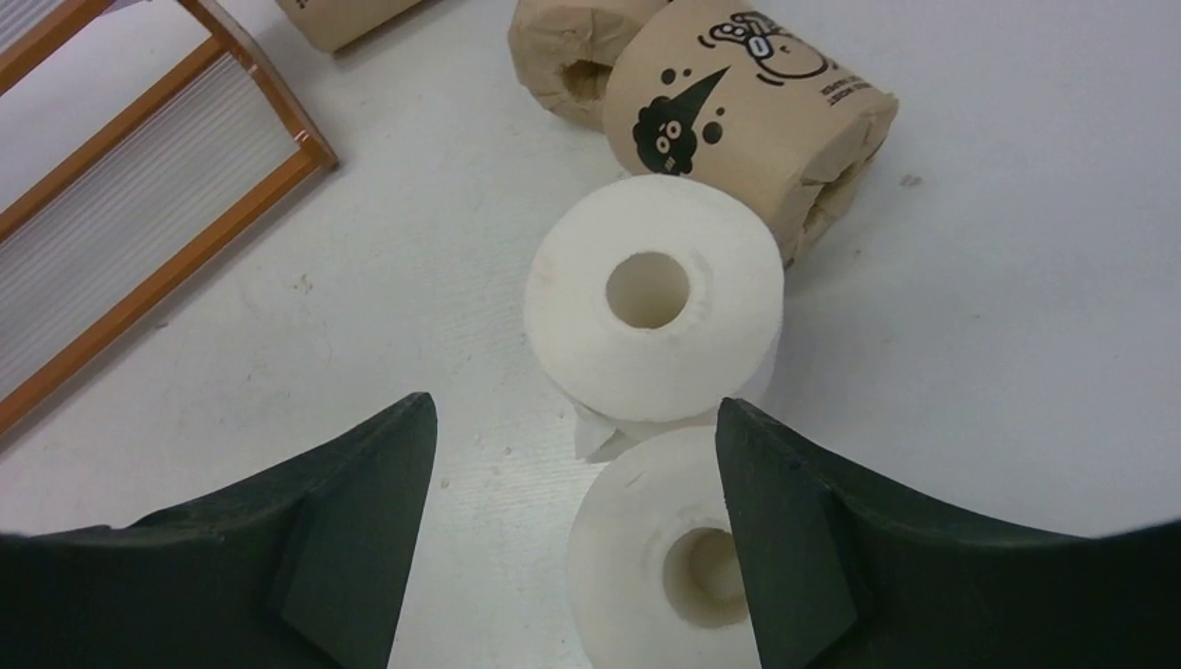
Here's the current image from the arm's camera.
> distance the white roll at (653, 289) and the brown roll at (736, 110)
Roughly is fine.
0.09 m.
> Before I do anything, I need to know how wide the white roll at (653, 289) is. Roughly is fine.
0.11 m.
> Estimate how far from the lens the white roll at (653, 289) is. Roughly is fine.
0.27 m.
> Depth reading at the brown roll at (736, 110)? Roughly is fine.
0.27 m.
